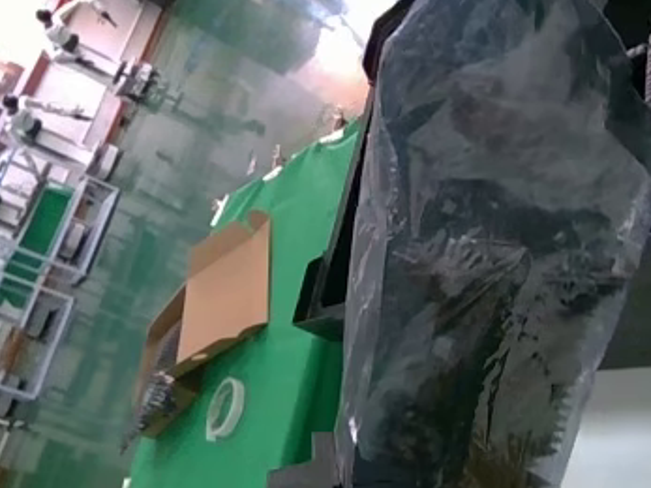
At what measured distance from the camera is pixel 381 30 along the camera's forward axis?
713mm

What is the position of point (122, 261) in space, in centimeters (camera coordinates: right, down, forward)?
(-157.3, 13.4, 570.6)

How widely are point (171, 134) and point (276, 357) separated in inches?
206.09

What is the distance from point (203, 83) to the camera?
5.795 meters

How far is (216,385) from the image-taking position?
119.2 centimetres

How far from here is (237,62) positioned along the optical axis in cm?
513.4

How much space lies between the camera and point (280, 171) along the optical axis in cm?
133.2

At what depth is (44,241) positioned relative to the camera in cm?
642.3

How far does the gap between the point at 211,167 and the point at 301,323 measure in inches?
164.95

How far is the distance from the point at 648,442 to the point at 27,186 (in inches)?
274.61

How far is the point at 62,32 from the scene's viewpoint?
7208 millimetres

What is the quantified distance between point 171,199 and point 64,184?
77.94 inches

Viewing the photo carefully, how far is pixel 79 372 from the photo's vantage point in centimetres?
551.0

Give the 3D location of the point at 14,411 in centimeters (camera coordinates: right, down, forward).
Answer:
(-274.2, 147.3, 650.9)

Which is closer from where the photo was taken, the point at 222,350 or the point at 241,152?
the point at 222,350

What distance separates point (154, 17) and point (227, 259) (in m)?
7.466

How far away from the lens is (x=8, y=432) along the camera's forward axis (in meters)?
6.537

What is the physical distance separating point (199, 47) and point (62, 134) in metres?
2.018

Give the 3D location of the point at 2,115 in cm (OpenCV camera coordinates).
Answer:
(-336.5, -133.8, 749.2)
